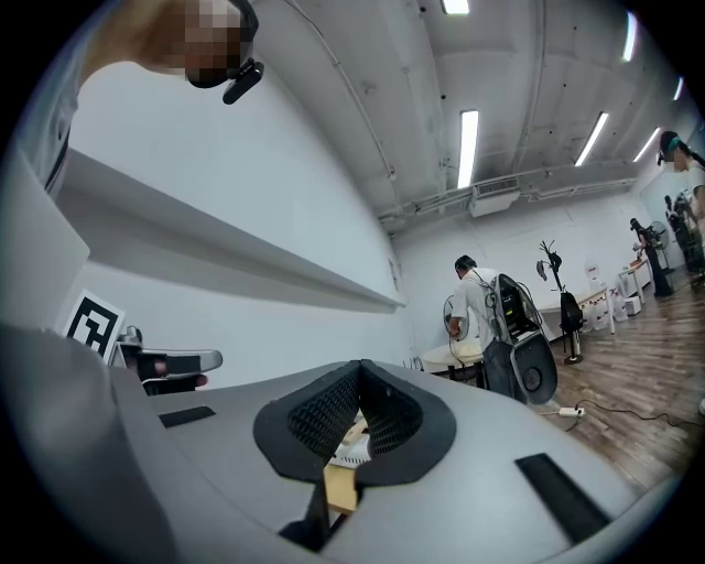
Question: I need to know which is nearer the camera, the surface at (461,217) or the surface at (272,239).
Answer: surface at (272,239)

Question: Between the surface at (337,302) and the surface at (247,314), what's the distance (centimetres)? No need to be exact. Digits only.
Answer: 68

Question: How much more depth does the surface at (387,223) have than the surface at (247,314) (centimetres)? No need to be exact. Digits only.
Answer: 262

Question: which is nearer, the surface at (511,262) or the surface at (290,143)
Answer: surface at (290,143)

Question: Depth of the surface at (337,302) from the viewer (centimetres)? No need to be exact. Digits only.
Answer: 115

